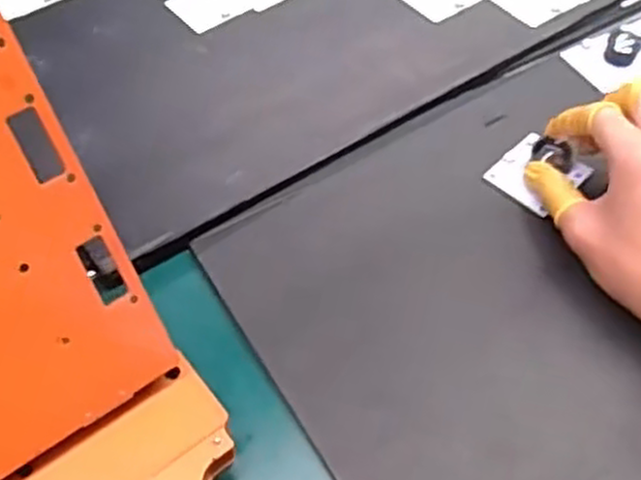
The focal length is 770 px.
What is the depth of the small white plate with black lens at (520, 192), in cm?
45.8
